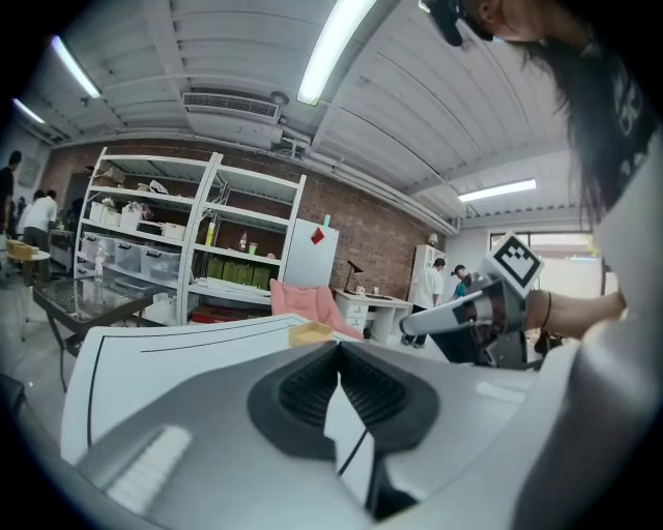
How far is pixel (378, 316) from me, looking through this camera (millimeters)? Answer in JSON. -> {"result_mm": 2649}
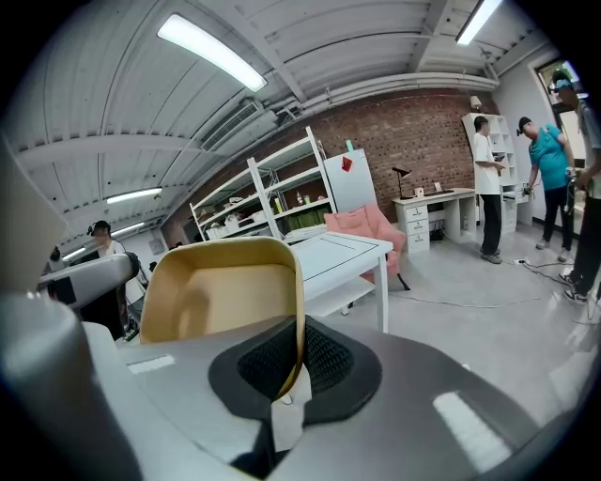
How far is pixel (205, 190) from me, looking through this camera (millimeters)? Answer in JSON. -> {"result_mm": 3388}
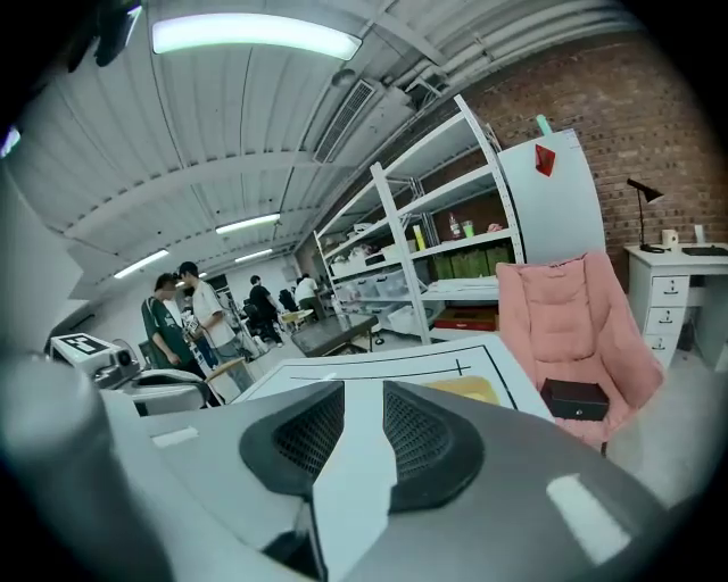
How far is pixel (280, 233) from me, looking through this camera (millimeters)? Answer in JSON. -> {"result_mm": 4947}
